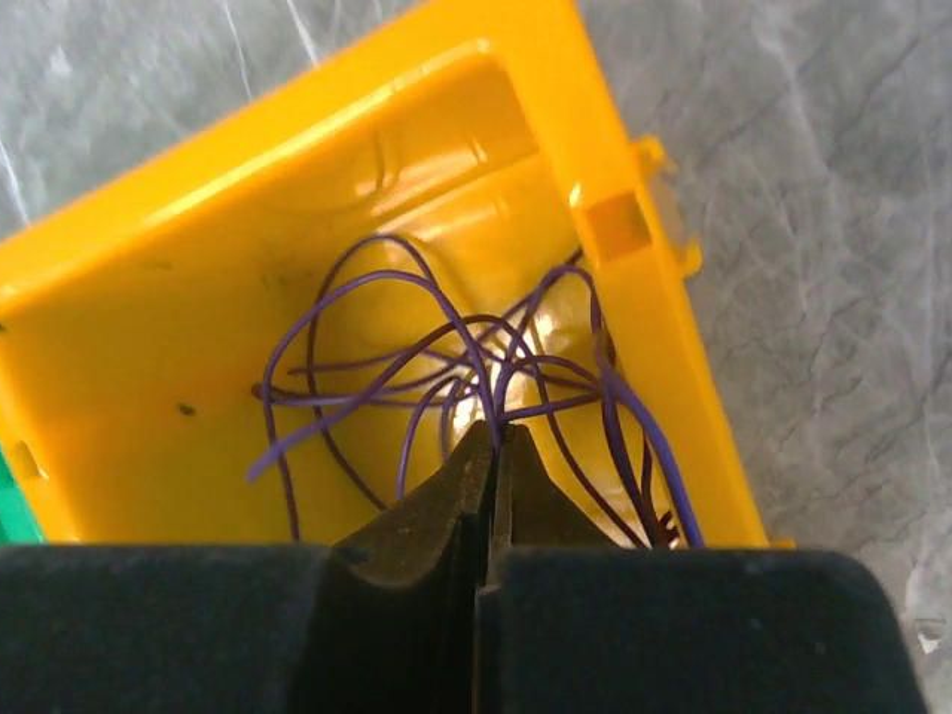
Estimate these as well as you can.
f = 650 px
| the yellow plastic bin near (149, 342) offset from gripper (L/R) | left by 7.0 cm |
